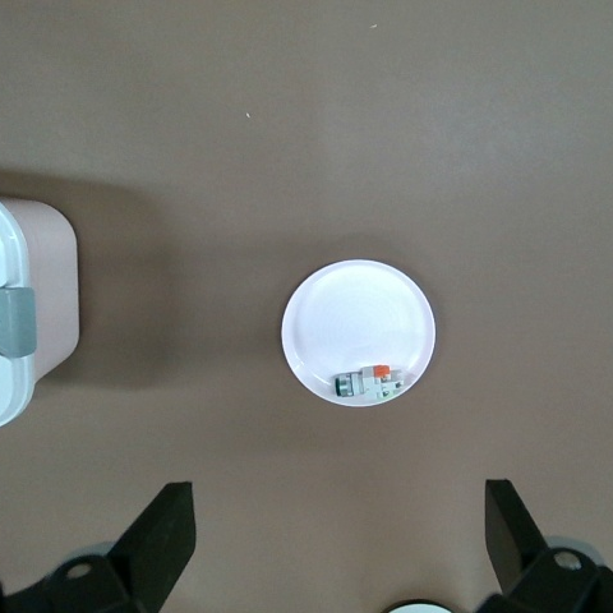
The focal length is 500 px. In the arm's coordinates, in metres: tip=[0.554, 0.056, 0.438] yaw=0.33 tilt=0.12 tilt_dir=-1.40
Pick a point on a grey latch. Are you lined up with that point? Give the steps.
Grey latch: at (9, 305)
Going straight down, the gripper lands at: (365, 272)
Gap right in the image ≈ -0.317 m
Gap up in the image ≈ -0.002 m
Image right, in the arm's axes = (cos(yaw), sin(yaw)) = (cos(0.33), sin(0.33)) = (0.946, 0.324)
Image up, in the arm's axes = (-sin(yaw), cos(yaw)) = (-0.324, 0.946)
Move = gap right × image right + gap up × image up = -0.317 × (0.946, 0.324) + (-0.002) × (-0.324, 0.946) = (-0.299, -0.105) m
Target = tip + move = (0.554, 0.056) + (-0.299, -0.105) = (0.255, -0.049) m
Distance to move = √((-0.299)² + (-0.105)²) = 0.317 m
Lined up (within 0.02 m)? 0.317 ≥ 0.02, so no
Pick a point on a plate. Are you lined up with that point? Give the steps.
Plate: at (359, 313)
Going straight down, the gripper lands at: (365, 272)
Gap right in the image ≈ -0.008 m
Gap up in the image ≈ -0.052 m
Image right, in the arm's axes = (cos(yaw), sin(yaw)) = (cos(0.33), sin(0.33)) = (0.946, 0.324)
Image up, in the arm's axes = (-sin(yaw), cos(yaw)) = (-0.324, 0.946)
Move = gap right × image right + gap up × image up = -0.008 × (0.946, 0.324) + (-0.052) × (-0.324, 0.946) = (0.009, -0.052) m
Target = tip + move = (0.554, 0.056) + (0.009, -0.052) = (0.563, 0.004) m
Distance to move = √(0.009² + (-0.052)²) = 0.053 m
Lined up (within 0.02 m)? 0.053 ≥ 0.02, so no
